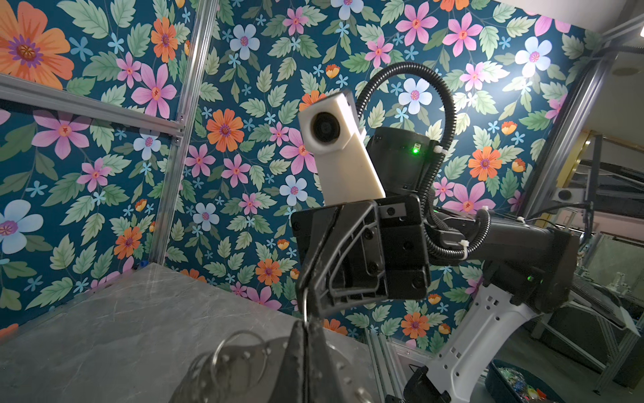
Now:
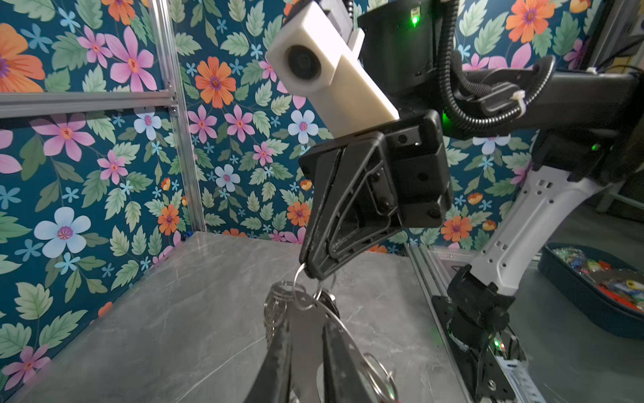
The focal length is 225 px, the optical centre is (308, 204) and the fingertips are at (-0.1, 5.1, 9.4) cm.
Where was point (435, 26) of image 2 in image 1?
[425, 164]
